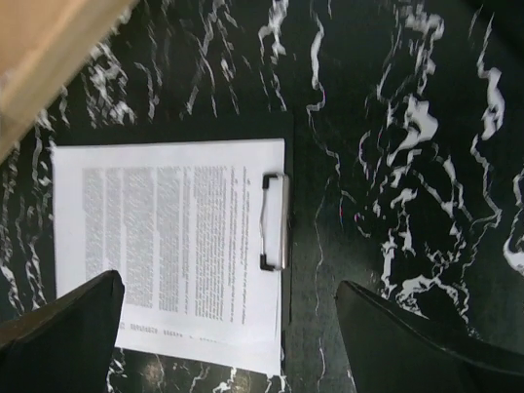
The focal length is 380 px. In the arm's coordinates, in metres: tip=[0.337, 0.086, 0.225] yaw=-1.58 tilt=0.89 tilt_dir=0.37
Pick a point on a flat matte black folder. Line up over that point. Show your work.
Flat matte black folder: pixel (197, 128)
Where the gripper would land: (330, 243)
Error right in the image: about -0.137 m
Error up in the image: about 0.119 m
Image right, in the arm's axes = (cos(yaw), sin(yaw)) = (cos(-1.58), sin(-1.58)) = (-0.009, -1.000)
Image up, in the arm's axes = (-sin(yaw), cos(yaw)) = (1.000, -0.009)
Move = error right * image right + error up * image up = -0.137 * (-0.009, -1.000) + 0.119 * (1.000, -0.009) = (0.120, 0.136) m
Goal = tip + move = (0.337, 0.086) + (0.120, 0.136) = (0.457, 0.222) m
Length of the move = sqrt(0.120^2 + 0.136^2) = 0.181 m
Lined up to begin with (within 0.02 m)? 0.181 >= 0.02, so no
